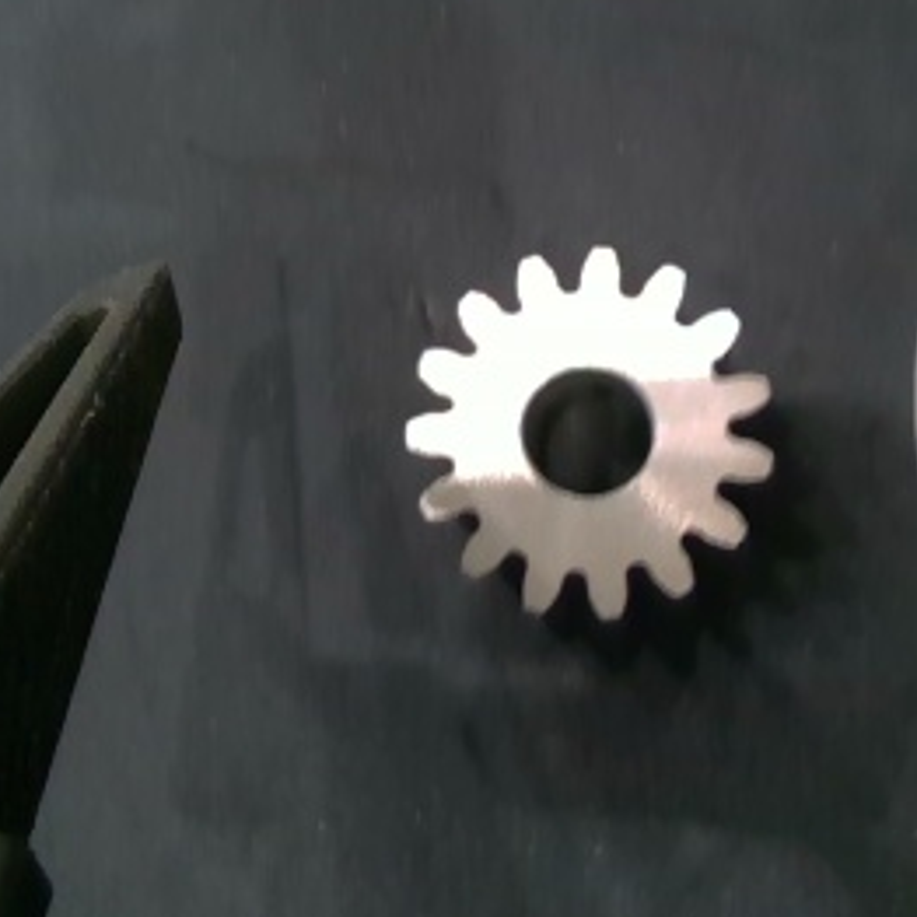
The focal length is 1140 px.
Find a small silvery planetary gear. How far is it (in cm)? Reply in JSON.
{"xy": [586, 442], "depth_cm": 14.6}
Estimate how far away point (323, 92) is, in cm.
16.5
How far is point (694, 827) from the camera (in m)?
0.149
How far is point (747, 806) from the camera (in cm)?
14.9
